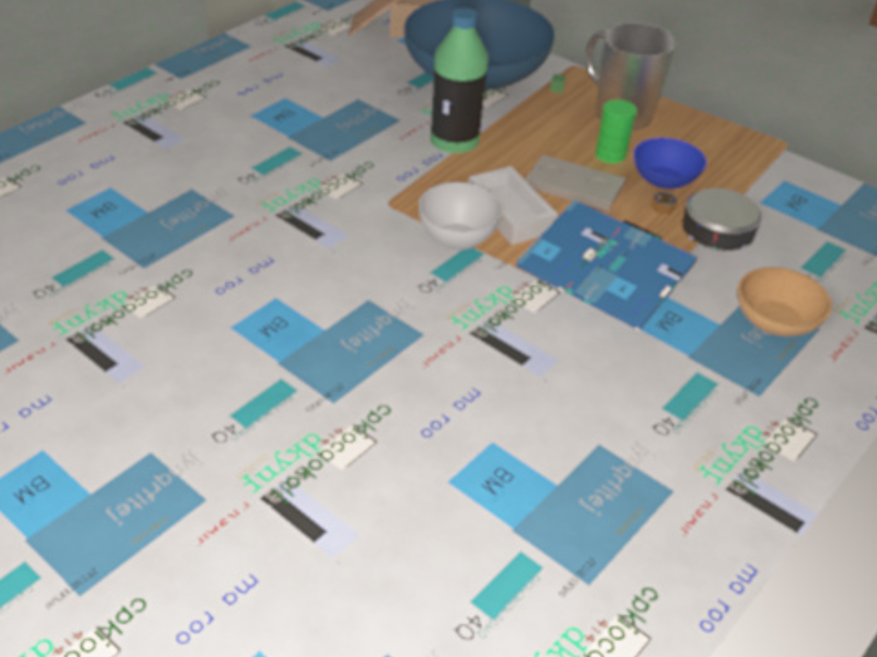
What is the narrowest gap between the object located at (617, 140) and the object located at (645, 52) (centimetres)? 3.9 centimeters
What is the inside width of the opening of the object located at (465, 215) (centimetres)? 9.2 centimeters
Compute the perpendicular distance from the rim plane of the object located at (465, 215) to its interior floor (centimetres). 4.2 centimeters
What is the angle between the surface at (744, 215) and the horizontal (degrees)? 1 deg
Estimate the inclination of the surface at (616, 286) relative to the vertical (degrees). 77 deg
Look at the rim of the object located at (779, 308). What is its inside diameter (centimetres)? 8.9 centimeters
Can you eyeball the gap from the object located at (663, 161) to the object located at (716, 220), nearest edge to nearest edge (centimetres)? 2.6 centimeters
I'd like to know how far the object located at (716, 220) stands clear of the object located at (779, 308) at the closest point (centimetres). 6.5 centimeters
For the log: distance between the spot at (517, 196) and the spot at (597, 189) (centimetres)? 10.3 centimeters
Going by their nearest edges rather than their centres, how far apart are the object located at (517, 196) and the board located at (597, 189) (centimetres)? 1.6 centimeters
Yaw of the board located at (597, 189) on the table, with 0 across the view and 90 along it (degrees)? 25 deg
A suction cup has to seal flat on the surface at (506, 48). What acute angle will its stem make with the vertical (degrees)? 34 deg
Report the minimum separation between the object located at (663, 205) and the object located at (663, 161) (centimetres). 1.0 centimeters
